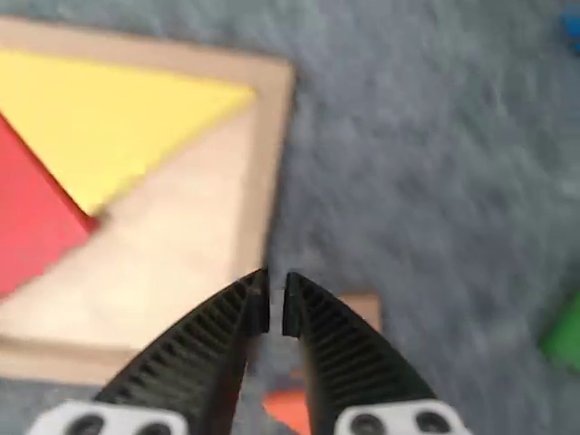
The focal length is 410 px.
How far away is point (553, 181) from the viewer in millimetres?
146

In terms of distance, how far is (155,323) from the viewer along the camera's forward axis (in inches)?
5.90

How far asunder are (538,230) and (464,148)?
4.1cm

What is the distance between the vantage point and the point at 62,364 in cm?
14.5

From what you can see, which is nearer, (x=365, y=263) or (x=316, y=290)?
(x=316, y=290)

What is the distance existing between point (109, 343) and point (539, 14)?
18.9 centimetres

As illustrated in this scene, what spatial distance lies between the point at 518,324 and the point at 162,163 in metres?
0.142

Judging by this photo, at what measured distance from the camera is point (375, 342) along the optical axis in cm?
9.6

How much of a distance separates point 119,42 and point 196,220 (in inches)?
2.44

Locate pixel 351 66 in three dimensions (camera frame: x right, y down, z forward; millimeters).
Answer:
(22, -50, 140)

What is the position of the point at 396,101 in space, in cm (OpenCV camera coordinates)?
(3.8, -3.8, 14.2)

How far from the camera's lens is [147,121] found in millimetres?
132

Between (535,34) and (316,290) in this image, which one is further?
(535,34)

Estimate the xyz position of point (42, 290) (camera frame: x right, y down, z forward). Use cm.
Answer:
(-8.7, 2.8, 14.8)

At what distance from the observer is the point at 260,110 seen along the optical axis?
0.442 ft

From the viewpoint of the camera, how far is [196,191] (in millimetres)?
143

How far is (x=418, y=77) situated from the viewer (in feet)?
0.462

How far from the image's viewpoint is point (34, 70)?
0.129 meters

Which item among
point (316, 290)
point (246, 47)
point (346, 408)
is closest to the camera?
point (346, 408)

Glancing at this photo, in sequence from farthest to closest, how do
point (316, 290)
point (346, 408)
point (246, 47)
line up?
point (246, 47) > point (316, 290) > point (346, 408)

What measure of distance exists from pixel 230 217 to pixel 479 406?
0.390ft

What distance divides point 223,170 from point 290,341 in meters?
0.068
